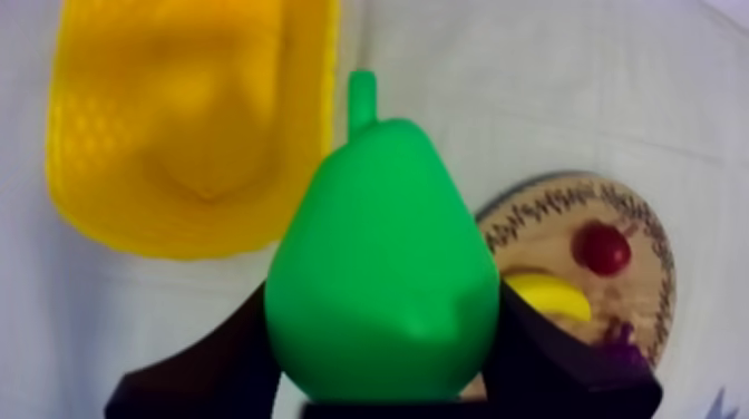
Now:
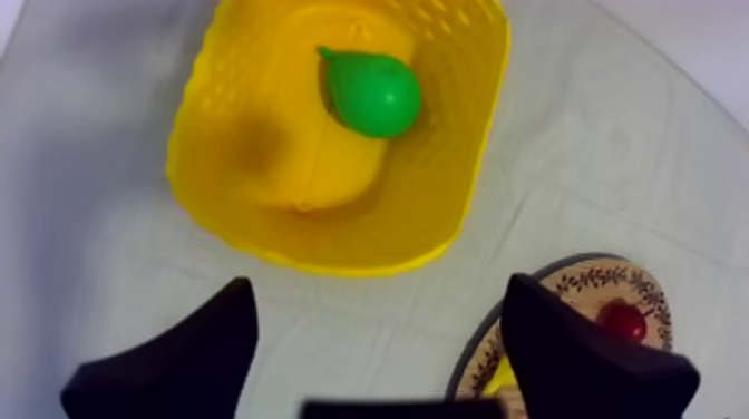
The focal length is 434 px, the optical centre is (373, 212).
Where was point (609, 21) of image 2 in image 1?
out of view
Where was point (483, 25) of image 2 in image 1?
out of view
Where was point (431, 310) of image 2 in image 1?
hidden
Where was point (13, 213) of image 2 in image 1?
out of view
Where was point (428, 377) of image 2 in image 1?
hidden
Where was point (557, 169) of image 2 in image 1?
[481, 89]
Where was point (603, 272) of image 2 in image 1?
[563, 192]
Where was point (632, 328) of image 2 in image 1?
[613, 253]
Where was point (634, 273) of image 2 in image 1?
[604, 187]
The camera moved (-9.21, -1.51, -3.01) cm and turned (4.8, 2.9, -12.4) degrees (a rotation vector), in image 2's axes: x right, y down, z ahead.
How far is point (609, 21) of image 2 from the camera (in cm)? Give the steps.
Match in image 1: out of view, so can't triangulate
Depth ≈ 41.7 cm
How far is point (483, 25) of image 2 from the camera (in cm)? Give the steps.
Match in image 1: out of view, so can't triangulate
Depth ≈ 29.0 cm
